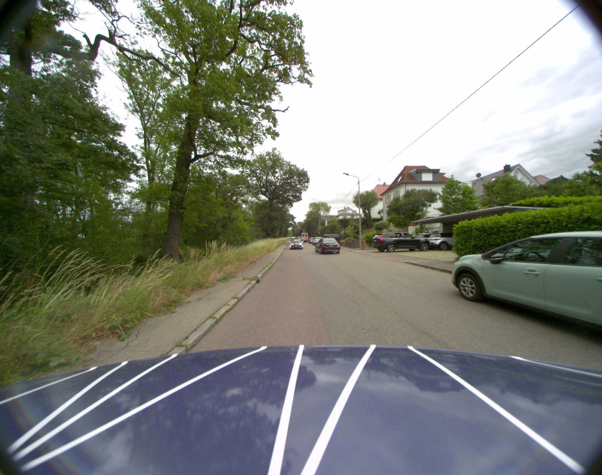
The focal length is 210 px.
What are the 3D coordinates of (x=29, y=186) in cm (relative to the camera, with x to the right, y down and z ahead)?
(-529, -104, 410)

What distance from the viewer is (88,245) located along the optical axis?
973cm

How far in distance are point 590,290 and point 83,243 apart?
15524mm

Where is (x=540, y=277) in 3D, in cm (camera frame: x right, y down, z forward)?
(369, 58, 328)

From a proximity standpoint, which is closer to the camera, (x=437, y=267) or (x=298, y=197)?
(x=437, y=267)

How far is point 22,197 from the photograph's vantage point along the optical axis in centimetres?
421

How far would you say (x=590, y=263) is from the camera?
2.96m

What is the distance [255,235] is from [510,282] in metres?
36.5

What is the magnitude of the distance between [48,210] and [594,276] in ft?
47.1

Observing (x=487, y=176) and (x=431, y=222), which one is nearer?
(x=431, y=222)

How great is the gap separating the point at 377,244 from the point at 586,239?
1290 centimetres

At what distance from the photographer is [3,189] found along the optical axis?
3.70 m

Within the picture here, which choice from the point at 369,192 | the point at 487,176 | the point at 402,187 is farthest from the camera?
the point at 487,176

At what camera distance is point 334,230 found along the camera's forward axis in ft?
141

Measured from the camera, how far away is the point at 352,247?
1061 inches

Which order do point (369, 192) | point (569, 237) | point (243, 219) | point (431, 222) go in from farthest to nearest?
point (369, 192) > point (243, 219) > point (431, 222) > point (569, 237)

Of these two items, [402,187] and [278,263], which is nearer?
[278,263]

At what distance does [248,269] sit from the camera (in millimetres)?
11207

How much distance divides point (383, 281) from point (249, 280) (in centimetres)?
502

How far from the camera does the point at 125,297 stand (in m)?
4.14

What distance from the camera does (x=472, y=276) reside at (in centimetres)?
446

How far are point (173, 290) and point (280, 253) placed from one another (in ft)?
54.3

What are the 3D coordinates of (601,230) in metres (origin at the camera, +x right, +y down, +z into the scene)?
(7.12, -0.23, 5.04)
